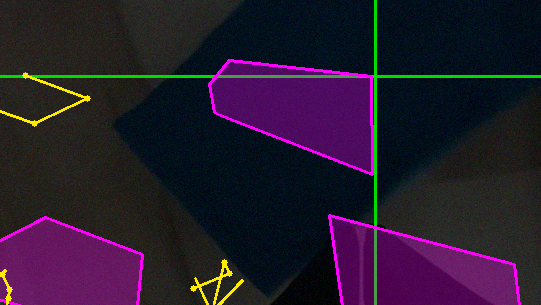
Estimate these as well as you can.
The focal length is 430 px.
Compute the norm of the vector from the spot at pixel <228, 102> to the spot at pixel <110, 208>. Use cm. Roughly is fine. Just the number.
5
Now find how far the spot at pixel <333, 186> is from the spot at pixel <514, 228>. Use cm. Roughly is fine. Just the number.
6
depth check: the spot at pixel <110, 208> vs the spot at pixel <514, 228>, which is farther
spot at pixel <110, 208>
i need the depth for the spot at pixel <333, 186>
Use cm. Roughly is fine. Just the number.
12
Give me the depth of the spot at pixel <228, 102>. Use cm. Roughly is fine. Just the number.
13
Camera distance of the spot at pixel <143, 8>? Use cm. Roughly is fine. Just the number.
13
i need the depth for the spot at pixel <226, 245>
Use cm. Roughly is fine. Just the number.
13
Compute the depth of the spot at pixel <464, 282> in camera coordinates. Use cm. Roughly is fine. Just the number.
12
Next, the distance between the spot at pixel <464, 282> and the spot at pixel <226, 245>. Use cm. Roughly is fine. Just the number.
7
